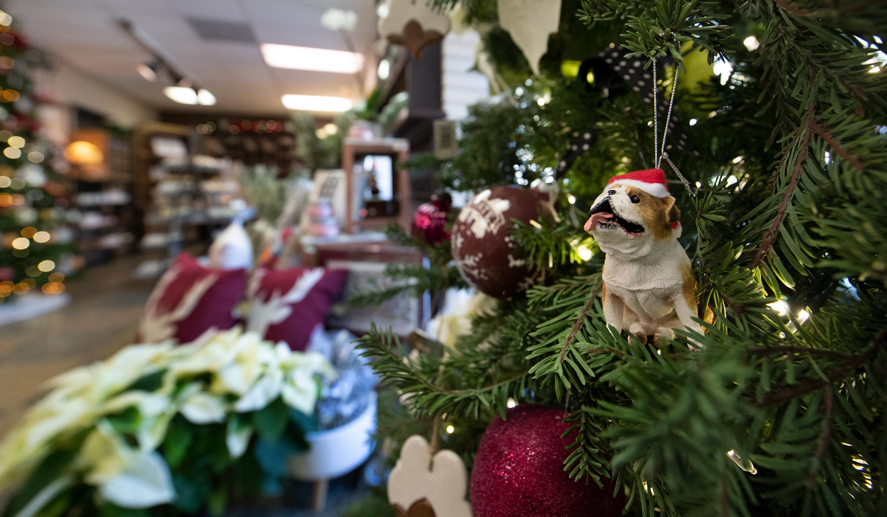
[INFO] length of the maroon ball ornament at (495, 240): 9 cm
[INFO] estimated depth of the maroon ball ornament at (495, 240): 40 cm
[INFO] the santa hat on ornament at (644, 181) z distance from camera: 28 cm
